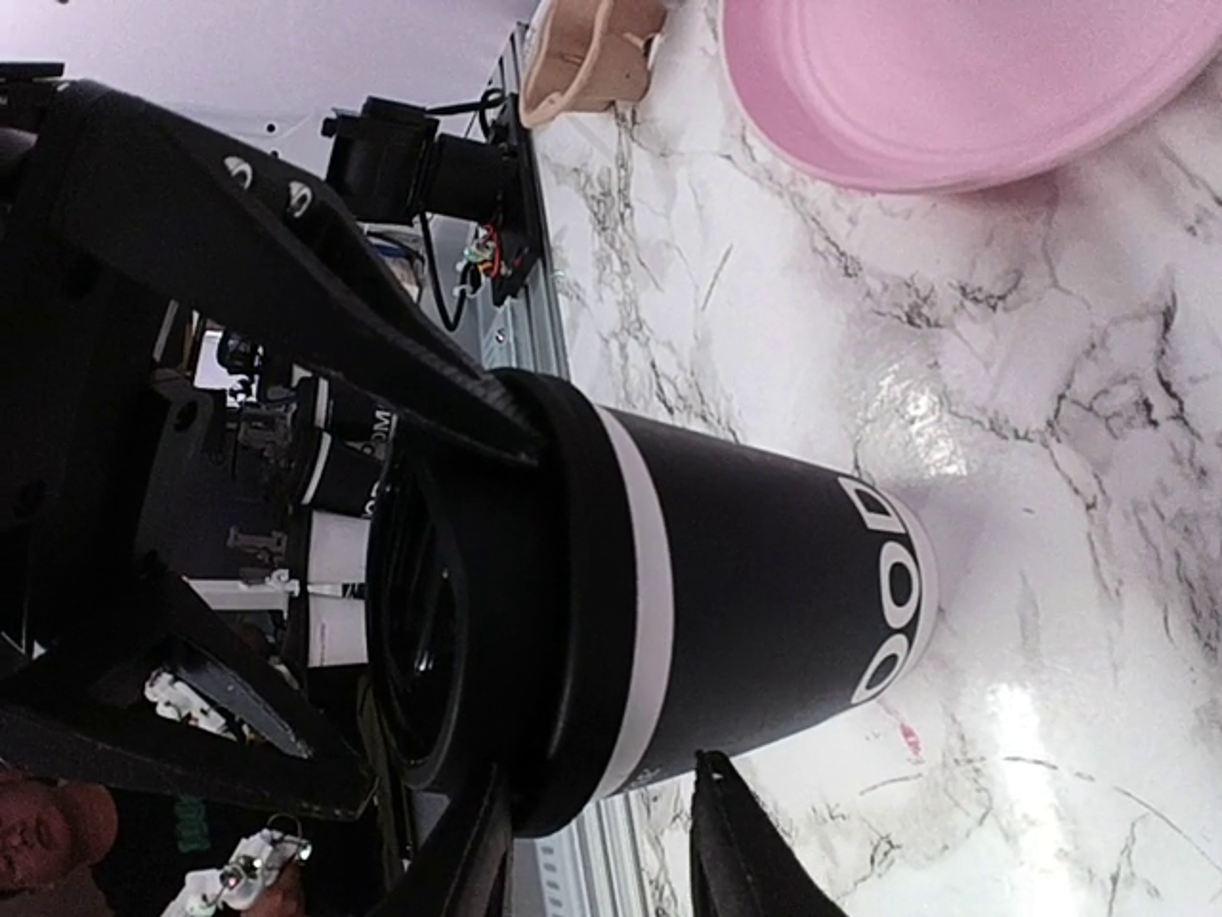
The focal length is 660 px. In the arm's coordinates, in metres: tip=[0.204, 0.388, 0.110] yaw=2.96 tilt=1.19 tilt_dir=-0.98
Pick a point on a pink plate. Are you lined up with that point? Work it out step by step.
Pink plate: pixel (875, 94)
Going straight down, the gripper lands at: (603, 787)
Gap right in the picture ≈ 0.017 m
Gap up in the picture ≈ 0.176 m
Picture right, in the arm's axes = (cos(yaw), sin(yaw)) = (cos(2.96), sin(2.96)) = (-0.984, 0.181)
Picture up, in the arm's axes = (-sin(yaw), cos(yaw)) = (-0.181, -0.984)
Move = gap right × picture right + gap up × picture up = 0.017 × (-0.984, 0.181) + 0.176 × (-0.181, -0.984) = (-0.049, -0.170) m
Target = tip + move = (0.204, 0.388) + (-0.049, -0.170) = (0.155, 0.218) m
Distance to move = √((-0.049)² + (-0.170)²) = 0.177 m
Lined up (within 0.02 m)? 0.177 ≥ 0.02, so no
